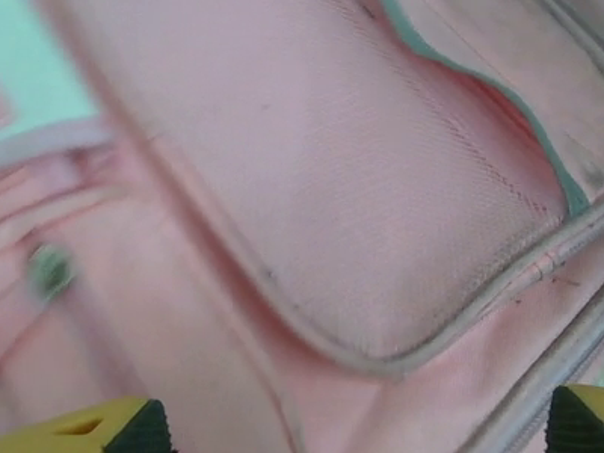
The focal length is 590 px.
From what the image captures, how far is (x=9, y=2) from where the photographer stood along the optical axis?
0.205m

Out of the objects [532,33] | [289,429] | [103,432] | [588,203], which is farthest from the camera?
[532,33]

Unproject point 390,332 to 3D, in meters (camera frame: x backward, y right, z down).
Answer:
(-0.168, 0.025, 0.030)

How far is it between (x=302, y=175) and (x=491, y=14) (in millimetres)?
107

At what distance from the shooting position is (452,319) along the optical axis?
0.169 meters

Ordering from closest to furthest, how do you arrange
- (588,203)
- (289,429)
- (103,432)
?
1. (103,432)
2. (289,429)
3. (588,203)

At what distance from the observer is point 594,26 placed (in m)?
0.219

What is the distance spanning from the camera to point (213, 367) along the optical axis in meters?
0.157

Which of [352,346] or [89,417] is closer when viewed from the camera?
[89,417]

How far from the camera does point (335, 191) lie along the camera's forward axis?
0.597 ft

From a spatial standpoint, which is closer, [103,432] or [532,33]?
[103,432]

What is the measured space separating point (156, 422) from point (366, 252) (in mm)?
95

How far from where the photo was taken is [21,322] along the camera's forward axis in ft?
0.532

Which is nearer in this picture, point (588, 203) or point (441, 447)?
point (441, 447)

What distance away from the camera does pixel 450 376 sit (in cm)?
16.5

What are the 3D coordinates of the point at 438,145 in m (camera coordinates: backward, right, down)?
(-0.195, 0.046, -0.027)

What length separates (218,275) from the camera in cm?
16.9

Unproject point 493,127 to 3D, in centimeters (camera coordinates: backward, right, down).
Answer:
(-19.9, 6.6, -3.4)

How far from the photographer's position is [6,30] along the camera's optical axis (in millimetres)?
201

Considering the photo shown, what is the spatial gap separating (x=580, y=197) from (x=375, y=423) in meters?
0.098

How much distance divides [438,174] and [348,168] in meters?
0.031

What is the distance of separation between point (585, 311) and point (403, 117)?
3.37 inches

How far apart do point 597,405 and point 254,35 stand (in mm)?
167
